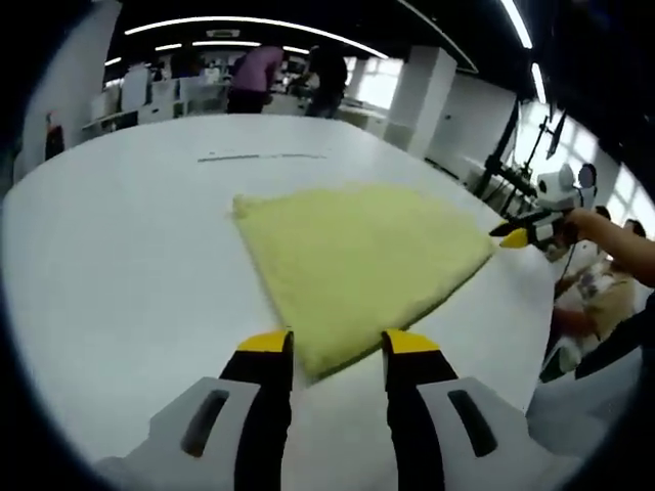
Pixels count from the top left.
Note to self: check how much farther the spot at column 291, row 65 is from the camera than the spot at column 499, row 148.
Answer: About 3.239 m further away.
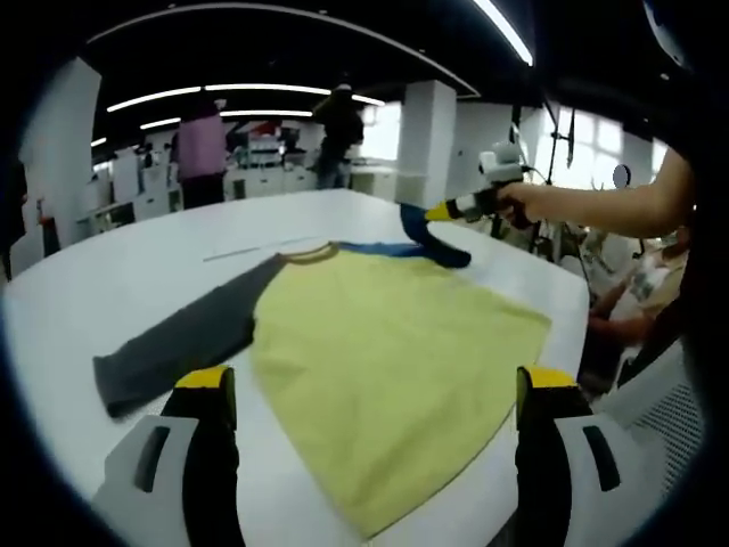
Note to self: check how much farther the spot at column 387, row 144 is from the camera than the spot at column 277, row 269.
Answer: About 4.553 m further away.
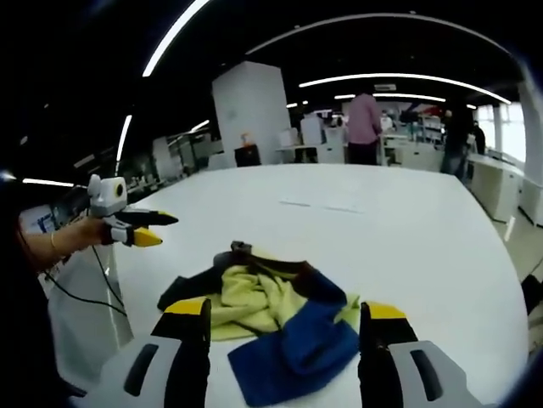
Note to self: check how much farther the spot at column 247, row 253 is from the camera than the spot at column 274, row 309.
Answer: About 0.088 m further away.
